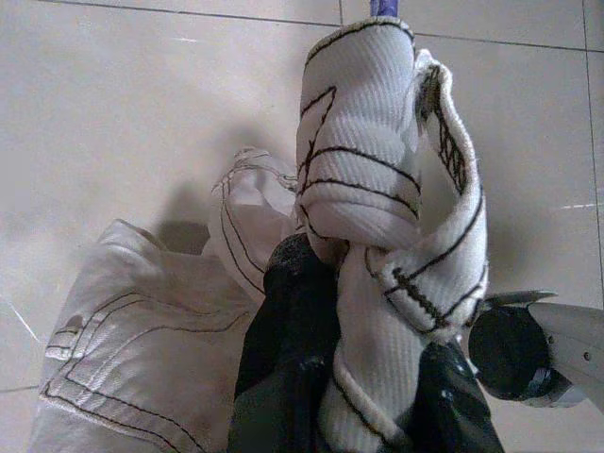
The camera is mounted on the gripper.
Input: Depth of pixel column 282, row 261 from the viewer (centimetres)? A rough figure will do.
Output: Approximately 7 centimetres
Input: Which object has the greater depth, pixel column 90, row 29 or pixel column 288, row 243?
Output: Pixel column 90, row 29
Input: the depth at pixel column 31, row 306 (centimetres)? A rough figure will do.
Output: Approximately 51 centimetres
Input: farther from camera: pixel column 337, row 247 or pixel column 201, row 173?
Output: Pixel column 201, row 173
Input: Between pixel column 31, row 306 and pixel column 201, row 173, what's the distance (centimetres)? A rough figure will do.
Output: Approximately 29 centimetres
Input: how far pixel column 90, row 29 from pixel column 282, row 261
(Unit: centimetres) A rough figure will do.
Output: Approximately 62 centimetres
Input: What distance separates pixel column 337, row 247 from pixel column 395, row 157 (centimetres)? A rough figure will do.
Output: Approximately 2 centimetres
